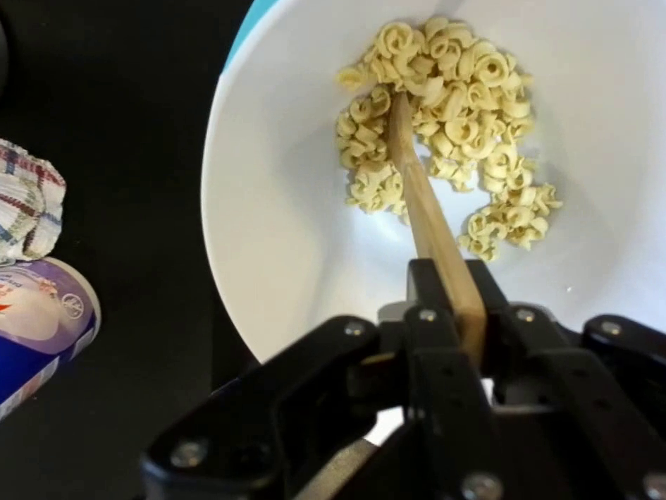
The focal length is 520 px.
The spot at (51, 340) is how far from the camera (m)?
Approximately 0.45 m.
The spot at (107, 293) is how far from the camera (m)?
Approximately 0.51 m.
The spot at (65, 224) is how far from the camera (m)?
Approximately 0.49 m.
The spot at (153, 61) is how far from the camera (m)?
Approximately 0.43 m.
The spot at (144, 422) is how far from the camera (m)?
Approximately 0.57 m.
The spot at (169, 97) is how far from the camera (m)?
Approximately 0.44 m.
